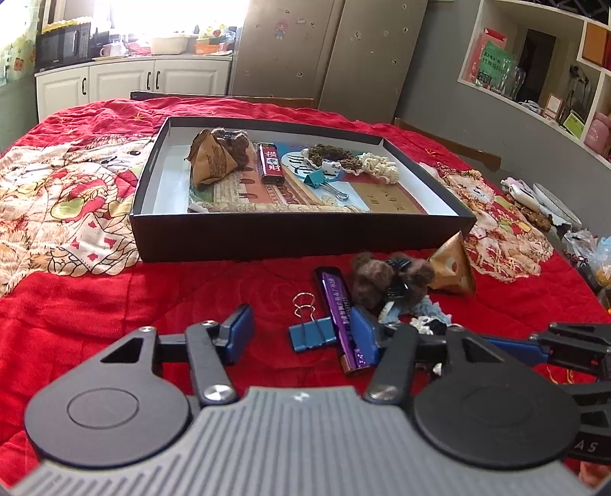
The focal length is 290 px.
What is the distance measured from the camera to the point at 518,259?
29.7 centimetres

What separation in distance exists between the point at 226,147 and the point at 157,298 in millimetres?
182

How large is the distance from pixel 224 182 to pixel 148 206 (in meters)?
0.086

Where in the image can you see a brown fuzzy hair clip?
(386, 281)

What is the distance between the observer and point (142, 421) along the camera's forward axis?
4.6 cm

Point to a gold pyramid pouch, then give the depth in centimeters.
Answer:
(453, 267), 21.0 centimeters

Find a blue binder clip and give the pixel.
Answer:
[311, 336]

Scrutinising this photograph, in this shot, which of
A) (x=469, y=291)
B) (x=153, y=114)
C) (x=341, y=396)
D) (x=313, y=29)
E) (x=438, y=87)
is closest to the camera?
(x=341, y=396)

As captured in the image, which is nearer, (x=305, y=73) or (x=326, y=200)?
(x=326, y=200)

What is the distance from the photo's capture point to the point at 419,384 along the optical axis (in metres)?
0.145

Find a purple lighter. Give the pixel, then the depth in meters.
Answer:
[342,309], 0.179 meters

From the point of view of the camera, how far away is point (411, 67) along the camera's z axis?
1.351m

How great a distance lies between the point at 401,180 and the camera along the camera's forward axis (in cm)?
36.8

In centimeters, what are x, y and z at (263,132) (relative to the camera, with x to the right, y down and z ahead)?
(-5.2, -14.7, 35.7)

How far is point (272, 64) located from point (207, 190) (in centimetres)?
121.0

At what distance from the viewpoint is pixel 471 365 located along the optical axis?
64 mm

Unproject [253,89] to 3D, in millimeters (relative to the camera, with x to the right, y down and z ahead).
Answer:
(-238, -740, 1224)

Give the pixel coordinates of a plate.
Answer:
(550, 206)

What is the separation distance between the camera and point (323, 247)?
0.220m

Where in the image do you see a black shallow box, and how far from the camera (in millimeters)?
(298, 233), 203 millimeters

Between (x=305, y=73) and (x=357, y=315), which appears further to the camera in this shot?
(x=305, y=73)

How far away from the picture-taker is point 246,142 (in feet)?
0.944

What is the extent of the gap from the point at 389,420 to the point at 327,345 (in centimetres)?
11.5
